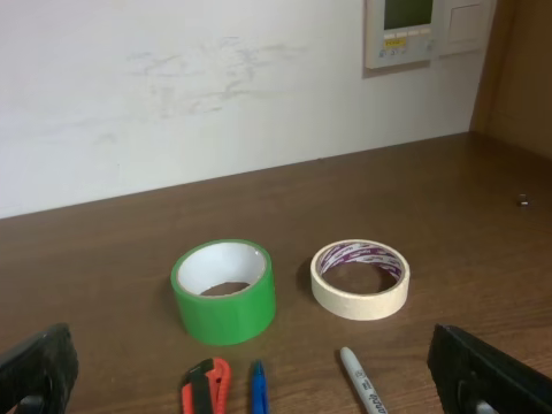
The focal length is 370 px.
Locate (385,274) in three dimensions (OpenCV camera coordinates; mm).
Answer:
(110, 67, 380)

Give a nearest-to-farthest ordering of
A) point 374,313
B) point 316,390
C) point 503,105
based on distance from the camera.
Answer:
1. point 316,390
2. point 374,313
3. point 503,105

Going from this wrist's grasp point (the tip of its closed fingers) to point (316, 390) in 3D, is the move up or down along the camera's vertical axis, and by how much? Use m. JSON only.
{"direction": "down", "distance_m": 0.100}

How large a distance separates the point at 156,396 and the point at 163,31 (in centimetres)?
45.9

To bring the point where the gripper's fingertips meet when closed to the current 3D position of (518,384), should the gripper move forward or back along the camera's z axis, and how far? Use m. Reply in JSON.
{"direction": "back", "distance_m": 0.027}

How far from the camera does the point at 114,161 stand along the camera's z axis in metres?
0.576

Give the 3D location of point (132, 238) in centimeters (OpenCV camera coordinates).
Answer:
(-18.9, 4.2, 48.3)

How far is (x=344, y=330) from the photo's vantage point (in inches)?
12.74

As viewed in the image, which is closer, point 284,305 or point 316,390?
point 316,390

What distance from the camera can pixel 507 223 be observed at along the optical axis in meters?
0.445

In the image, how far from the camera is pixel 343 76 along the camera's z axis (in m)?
0.612

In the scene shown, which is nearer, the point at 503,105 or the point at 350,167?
the point at 350,167

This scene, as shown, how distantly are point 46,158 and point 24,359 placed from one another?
1.869 feet

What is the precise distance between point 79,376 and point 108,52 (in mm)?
418

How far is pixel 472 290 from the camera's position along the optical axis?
355mm

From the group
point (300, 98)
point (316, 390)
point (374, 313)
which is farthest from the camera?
point (300, 98)

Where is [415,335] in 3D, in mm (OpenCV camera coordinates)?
(115, 106, 314)

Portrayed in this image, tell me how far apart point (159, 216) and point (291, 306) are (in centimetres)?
26.5

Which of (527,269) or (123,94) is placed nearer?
(527,269)

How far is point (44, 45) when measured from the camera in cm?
48.0

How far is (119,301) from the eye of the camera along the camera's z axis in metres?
0.377

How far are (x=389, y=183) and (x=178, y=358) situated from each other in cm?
38.8

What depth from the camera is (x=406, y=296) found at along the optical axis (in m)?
0.347

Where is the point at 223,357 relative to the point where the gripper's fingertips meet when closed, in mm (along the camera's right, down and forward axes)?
(-38, 90, 213)

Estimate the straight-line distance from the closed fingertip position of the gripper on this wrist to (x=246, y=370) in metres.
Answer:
0.222

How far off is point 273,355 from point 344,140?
0.451 metres

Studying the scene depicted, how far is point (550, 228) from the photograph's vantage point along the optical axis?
1.416 feet
